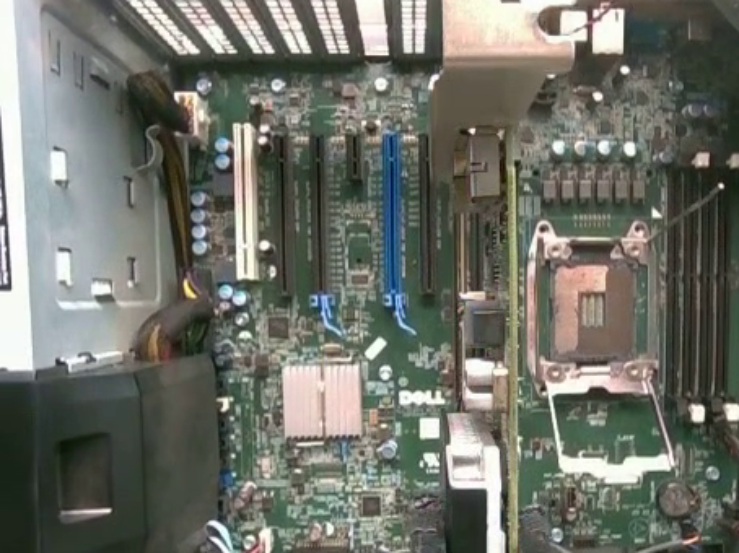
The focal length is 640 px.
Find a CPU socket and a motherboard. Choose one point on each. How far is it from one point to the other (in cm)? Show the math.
CPU socket: at (591, 329), depth ≈ 37.4 cm
Motherboard: at (327, 226), depth ≈ 36.8 cm
Offset in the image plane ≈ 16.4 cm
Depth offset = 37.4 - 36.8 = 0.6 cm
Straight-line distance = sqrt(offset in the image plane^2 + depth offset^2) = sqrt(16.4^2 + 0.6^2) = 16.4 cm
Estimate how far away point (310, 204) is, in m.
0.366
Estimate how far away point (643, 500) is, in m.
0.384
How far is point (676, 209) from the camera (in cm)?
37.3
